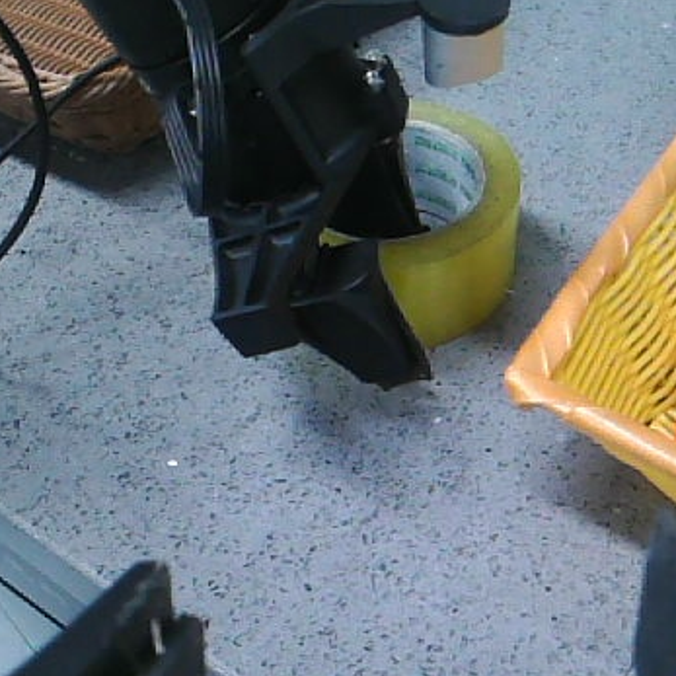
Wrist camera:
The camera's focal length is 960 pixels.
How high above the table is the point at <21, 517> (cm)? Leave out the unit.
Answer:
0.0
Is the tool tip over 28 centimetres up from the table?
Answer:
nope
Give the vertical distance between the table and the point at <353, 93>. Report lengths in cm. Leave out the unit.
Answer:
12.7
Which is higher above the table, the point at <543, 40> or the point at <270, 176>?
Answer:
point at <270, 176>
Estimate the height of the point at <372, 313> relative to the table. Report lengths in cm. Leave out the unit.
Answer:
7.4
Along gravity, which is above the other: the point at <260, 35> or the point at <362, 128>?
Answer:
point at <260, 35>
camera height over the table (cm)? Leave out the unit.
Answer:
29.8
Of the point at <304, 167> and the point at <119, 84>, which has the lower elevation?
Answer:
point at <119, 84>
